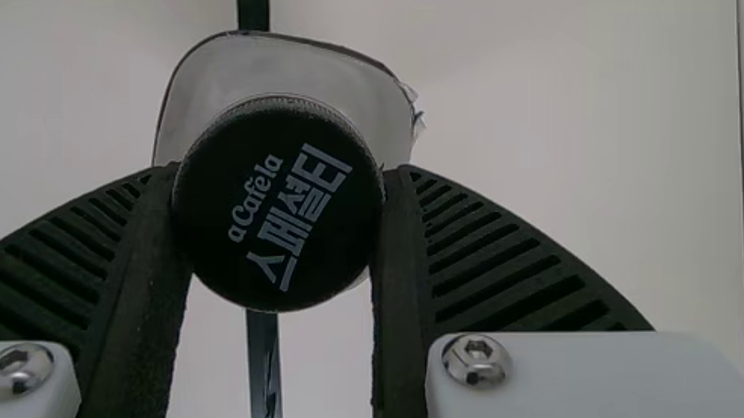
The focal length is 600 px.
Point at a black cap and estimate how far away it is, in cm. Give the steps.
Pixel: (279, 193)
Opposite edges: (260, 310), (293, 97)
Apparent span = √((293 − 260)² + (310 − 97)²) = 216 px
Actual span ≈ 4.1 cm
Depth = focal length × actual span / apparent span = 600 × 4.1 / 216 = 11.4 cm
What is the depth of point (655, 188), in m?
0.374
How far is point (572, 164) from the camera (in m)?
0.368
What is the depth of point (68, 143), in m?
0.335
